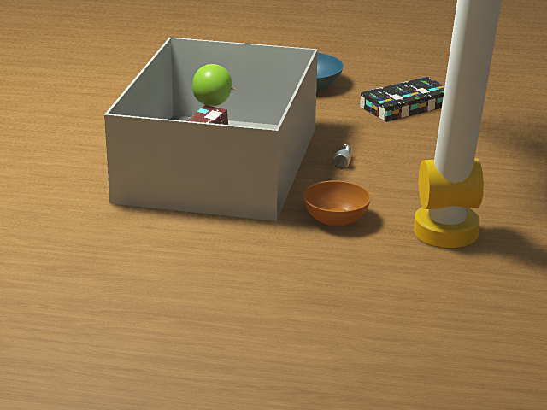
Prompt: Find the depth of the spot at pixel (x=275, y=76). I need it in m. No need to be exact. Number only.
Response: 2.3

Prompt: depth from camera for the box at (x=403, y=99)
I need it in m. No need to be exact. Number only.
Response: 2.4

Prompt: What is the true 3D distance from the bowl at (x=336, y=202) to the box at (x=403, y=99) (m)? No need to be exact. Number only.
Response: 0.4

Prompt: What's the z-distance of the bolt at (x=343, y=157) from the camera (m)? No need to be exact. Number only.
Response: 2.2

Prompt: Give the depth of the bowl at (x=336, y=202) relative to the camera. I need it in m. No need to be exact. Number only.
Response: 2.0

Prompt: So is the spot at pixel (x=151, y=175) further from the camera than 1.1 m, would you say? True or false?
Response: true

